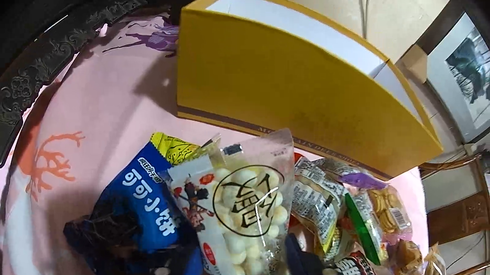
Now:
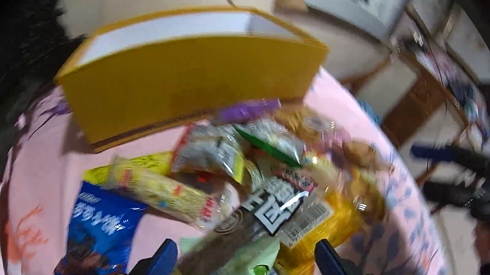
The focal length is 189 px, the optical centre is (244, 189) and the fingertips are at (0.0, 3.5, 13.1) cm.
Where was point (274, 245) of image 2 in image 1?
out of view
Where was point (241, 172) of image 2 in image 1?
[329, 241]
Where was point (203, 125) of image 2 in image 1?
[316, 169]
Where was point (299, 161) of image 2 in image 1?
[379, 257]
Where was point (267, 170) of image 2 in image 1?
[344, 244]
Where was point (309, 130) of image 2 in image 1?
[391, 220]
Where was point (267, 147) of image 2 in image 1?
[362, 228]
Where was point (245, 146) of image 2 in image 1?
[341, 212]
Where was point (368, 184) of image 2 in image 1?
out of view
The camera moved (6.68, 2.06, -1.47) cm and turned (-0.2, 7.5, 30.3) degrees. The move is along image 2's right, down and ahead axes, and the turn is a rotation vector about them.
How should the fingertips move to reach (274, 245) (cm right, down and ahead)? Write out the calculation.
Match in image 1: out of view, so can't triangulate
Depth ≈ 14.6 cm
Right of the camera ≈ 2.4 cm
Down from the camera ≈ 4.5 cm
Offset = (right, down, depth) − fingertips = (2.4, 4.5, 14.6) − (0.0, 3.5, 13.1) = (2.4, 1.0, 1.5) cm
Is that point where the fingertips would close? maybe
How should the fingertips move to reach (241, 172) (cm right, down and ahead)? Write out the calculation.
Match in image 1: (329, 241)
Lens distortion: too large to triangulate
Depth ≈ 16.8 cm
Right of the camera = (x − centre x) × depth ÷ focal length = (241 − 244) × 16.8 ÷ 189 = -0.3 cm
Down from the camera = (y − centre y) × depth ÷ focal length = (172 − 189) × 16.8 ÷ 189 = -1.5 cm
Offset = (right, down, depth) − fingertips = (-0.3, -1.5, 16.8) − (0.0, 3.5, 13.1) = (-0.3, -5.0, 3.7) cm
Is that point where the fingertips would close? no
